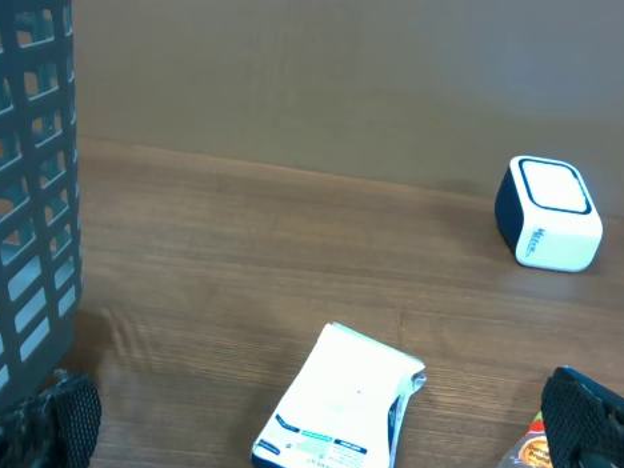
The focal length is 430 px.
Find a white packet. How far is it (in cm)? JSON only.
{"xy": [327, 439], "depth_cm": 24.9}
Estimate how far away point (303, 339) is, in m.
0.345
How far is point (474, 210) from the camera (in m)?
0.585
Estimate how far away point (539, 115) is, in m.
0.560
